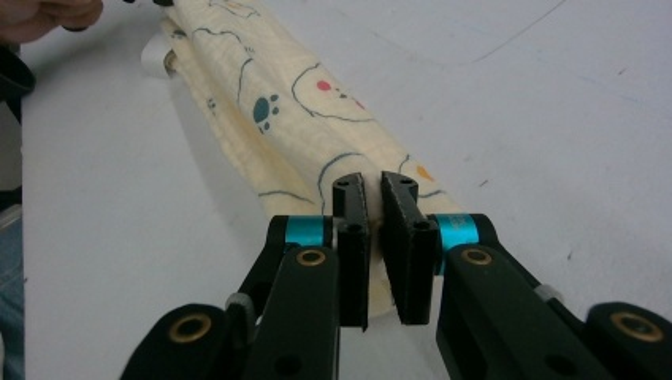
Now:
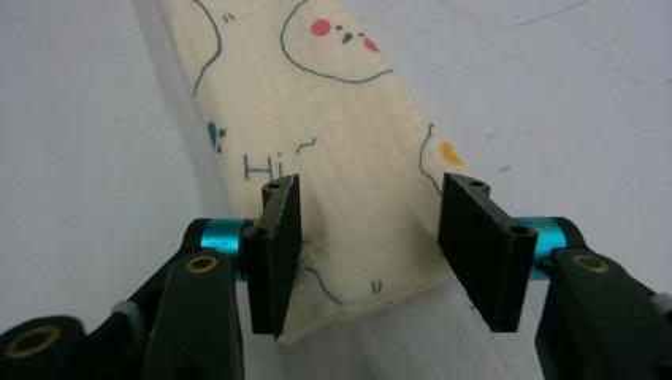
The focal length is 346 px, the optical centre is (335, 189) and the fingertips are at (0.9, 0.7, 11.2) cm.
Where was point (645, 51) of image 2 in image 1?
[594, 52]
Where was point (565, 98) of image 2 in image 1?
[527, 111]
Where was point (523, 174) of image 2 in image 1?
[500, 184]
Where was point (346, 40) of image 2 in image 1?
[342, 96]
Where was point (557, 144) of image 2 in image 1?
[526, 152]
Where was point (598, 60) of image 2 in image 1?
[552, 71]
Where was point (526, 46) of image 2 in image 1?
[487, 76]
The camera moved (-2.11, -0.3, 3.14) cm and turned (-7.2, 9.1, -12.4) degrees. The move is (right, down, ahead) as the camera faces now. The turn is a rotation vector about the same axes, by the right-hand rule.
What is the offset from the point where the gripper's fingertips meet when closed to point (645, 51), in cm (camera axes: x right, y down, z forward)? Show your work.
In image 1: (594, 52)
Lens distortion: small
With the camera's turn undone = (594, 52) rotated by (7.2, -9.1, 12.4) degrees = (552, 68)
Disparity in x = 552 - 645 = -93 px
Pixels from centre = 552 - 335 = 217 px
Depth = (focal length · move right - pixels from centre · move ahead) / disparity = (346 · (-2.11) - 217 · 3.14) / (-93) = (-730.06 - 681.38) / (-93) = -1411.44 / (-93) = 15.2 cm
Right of the camera ≈ 13.8 cm
Down from the camera ≈ -6.1 cm
Offset = (right, down, depth) - fingertips = (13.8, -6.1, 15.2) - (0.9, 0.7, 11.2) = (12.9, -6.8, 4.0) cm
Between the fingers? no
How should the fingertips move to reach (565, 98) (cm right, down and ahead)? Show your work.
In image 1: (527, 111)
Lens distortion: small
With the camera's turn undone = (527, 111) rotated by (7.2, -9.1, 12.4) degrees = (481, 108)
Disparity in x = 481 - 565 = -84 px
Pixels from centre = 481 - 335 = 146 px
Depth = (focal length · move right - pixels from centre · move ahead) / disparity = (346 · (-2.11) - 146 · 3.14) / (-84) = (-730.06 - 458.44) / (-84) = -1188.5 / (-84) = 14.1 cm
Right of the camera = (x - centre x) · depth / focal length = (565 - 335) · 14.1 / 346 = 9.4 cm
Down from the camera = (y - centre y) · depth / focal length = (98 - 189) · 14.1 / 346 = -3.7 cm
Offset = (right, down, depth) - fingertips = (9.4, -3.7, 14.1) - (0.9, 0.7, 11.2) = (8.5, -4.4, 2.9) cm
Between the fingers? no
